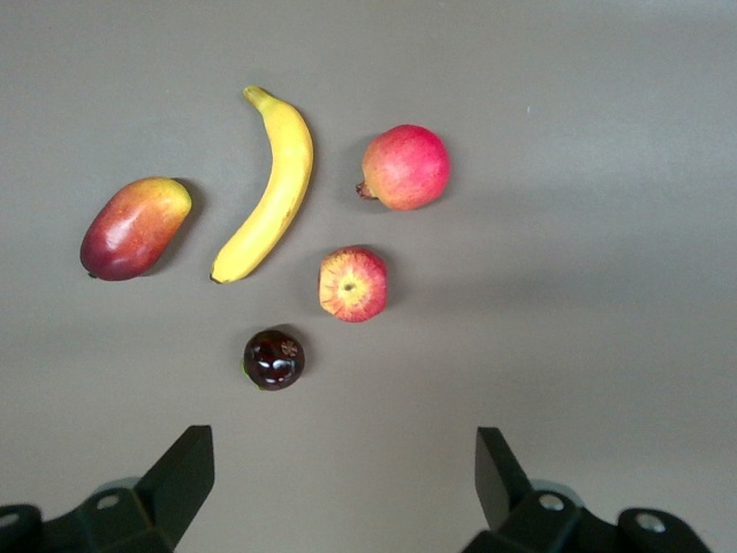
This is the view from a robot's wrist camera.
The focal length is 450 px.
Query: Ranked by vertical place in the image, with rank 1 nearest the top edge, which of the dark round fruit at x=274, y=354 or the banana has the higher-numbered rank?
Result: The dark round fruit.
Query: If the photo were rotated 90 degrees clockwise, which would be further left: the dark round fruit at x=274, y=354 or the banana?
Result: The dark round fruit.
